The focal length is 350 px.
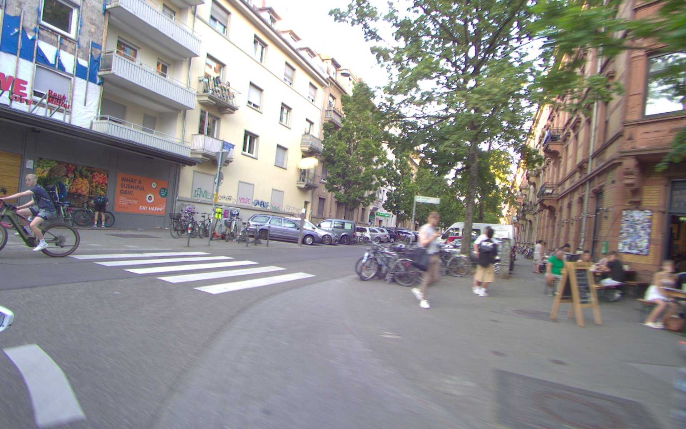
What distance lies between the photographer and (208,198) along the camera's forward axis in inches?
853

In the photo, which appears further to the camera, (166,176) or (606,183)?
(166,176)

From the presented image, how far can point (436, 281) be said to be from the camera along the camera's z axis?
7033 mm

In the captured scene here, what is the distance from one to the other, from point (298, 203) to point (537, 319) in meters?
26.2

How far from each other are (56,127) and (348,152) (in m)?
22.3

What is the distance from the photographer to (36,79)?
43.5 ft

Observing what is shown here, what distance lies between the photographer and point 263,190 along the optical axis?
26601 mm

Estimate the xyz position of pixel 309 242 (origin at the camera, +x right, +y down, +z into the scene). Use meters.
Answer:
(-2.12, 1.07, 21.35)

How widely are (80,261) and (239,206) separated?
16.8m

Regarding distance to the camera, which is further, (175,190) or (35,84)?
(175,190)

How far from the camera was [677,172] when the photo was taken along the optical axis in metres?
10.9

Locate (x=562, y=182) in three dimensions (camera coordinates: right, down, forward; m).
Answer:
(13.79, -2.51, 22.34)

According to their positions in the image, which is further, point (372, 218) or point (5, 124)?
point (372, 218)

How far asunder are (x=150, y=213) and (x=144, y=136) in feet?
12.5

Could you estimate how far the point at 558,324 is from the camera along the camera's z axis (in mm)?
6451

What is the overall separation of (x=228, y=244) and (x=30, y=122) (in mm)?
7670

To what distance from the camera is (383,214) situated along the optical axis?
55531 mm

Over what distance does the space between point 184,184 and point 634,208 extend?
20453mm

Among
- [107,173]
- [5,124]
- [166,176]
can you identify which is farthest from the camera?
[166,176]

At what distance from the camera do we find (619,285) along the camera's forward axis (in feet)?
32.4

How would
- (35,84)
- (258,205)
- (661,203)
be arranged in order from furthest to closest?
(258,205), (35,84), (661,203)

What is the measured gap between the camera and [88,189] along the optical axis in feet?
49.6

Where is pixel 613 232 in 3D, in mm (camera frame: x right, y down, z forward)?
(9298, 281, 12191)
